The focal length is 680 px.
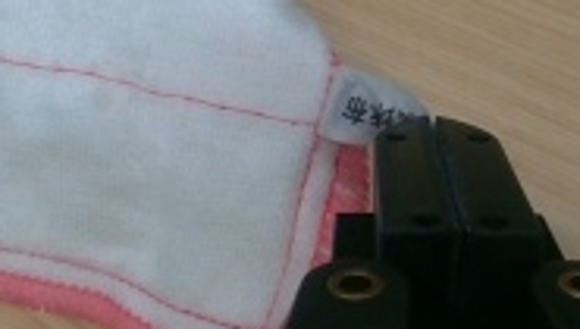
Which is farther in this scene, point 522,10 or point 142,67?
point 522,10

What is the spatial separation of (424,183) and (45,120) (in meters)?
0.083

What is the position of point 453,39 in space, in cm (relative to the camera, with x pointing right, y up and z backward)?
(4.3, 3.3, -17.4)

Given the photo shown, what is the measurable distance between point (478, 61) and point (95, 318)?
0.353 feet

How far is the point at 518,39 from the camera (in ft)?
0.568

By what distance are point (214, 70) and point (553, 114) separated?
83 millimetres

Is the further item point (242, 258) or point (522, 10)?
point (522, 10)

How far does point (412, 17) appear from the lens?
0.179 metres

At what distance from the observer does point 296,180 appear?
130 mm

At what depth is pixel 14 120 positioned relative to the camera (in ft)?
0.465

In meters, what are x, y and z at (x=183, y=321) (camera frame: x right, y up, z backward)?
(-0.019, -0.028, -0.127)

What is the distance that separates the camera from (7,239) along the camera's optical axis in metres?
0.138

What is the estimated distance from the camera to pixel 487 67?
169mm

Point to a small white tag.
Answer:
(362,111)

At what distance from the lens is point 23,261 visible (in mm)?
137

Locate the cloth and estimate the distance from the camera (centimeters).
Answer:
(14, 86), 14.4 centimeters

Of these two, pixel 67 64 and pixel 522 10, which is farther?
pixel 522 10

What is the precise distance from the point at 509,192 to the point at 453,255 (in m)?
0.013

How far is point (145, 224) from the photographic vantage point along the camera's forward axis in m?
0.132
